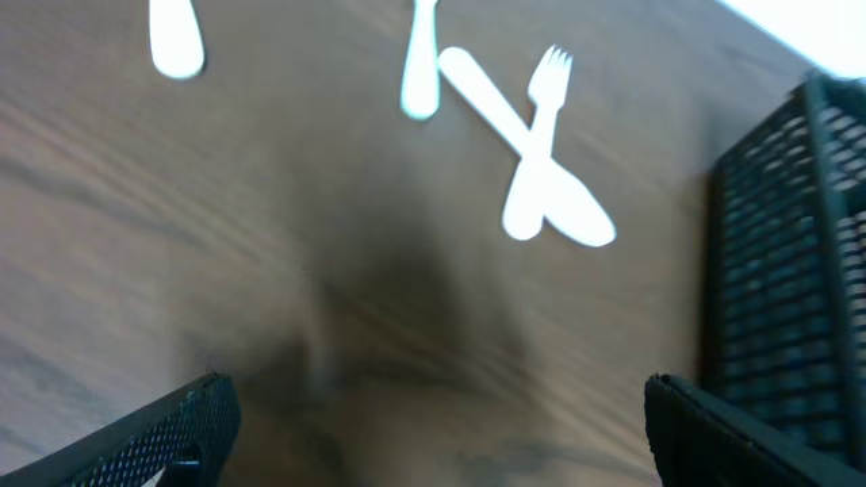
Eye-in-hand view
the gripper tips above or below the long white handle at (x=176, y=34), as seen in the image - Below.
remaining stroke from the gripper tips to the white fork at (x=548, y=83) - 10.4 inches.
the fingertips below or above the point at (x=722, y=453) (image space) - Above.
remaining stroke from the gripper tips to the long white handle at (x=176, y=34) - 7.0 inches.
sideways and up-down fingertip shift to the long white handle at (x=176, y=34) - Left by 5.2 inches; up by 2.8 inches.
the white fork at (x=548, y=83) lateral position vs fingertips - Right by 3.2 inches.
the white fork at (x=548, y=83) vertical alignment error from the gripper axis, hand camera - Up by 1.5 inches.
